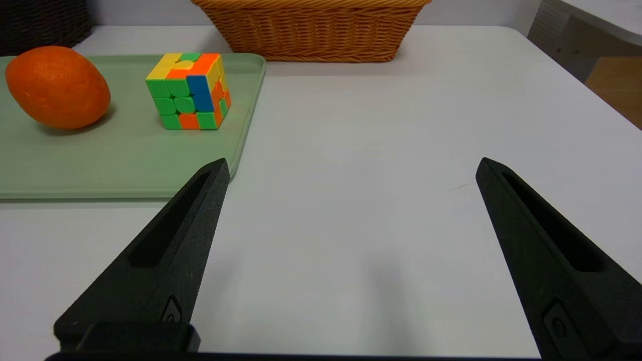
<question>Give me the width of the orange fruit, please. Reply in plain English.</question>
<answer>roughly 7.1cm</answer>
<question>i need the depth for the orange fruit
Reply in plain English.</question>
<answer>Approximately 28.6cm.</answer>
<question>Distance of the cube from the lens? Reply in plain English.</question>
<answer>28.9cm, roughly.</answer>
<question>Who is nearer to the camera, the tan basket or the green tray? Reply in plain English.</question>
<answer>It looks like the green tray is nearer.</answer>
